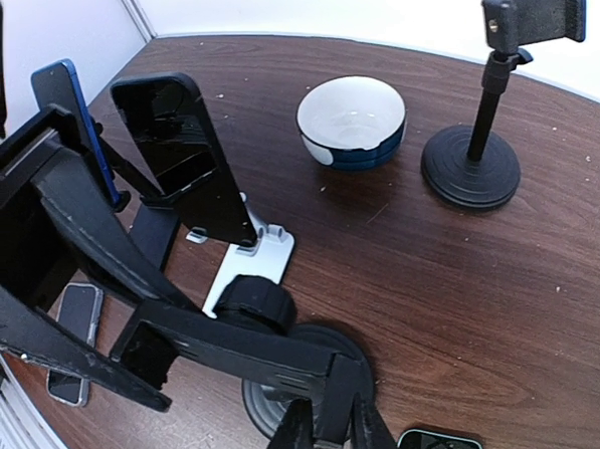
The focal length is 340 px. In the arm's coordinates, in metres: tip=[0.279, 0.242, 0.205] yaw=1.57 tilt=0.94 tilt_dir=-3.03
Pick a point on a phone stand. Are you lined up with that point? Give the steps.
Phone stand: at (469, 165)
Where the gripper would land if lowered straight down: (367, 408)
Gap right in the picture ~ 0.124 m
Gap up in the picture ~ 0.223 m
Picture right, in the arm's axes = (cos(yaw), sin(yaw)) = (cos(1.57), sin(1.57)) = (0.001, 1.000)
Picture up, in the arm's axes = (-sin(yaw), cos(yaw)) = (-1.000, 0.001)
Move = gap right * picture right + gap up * picture up = 0.124 * (0.001, 1.000) + 0.223 * (-1.000, 0.001) = (-0.223, 0.124) m
New position = tip + move = (0.279, 0.242) + (-0.223, 0.124) = (0.056, 0.366) m
Length of the move = sqrt((-0.223)**2 + 0.124**2) = 0.255 m
Lined up (within 0.02 m)? 0.255 >= 0.02, so no
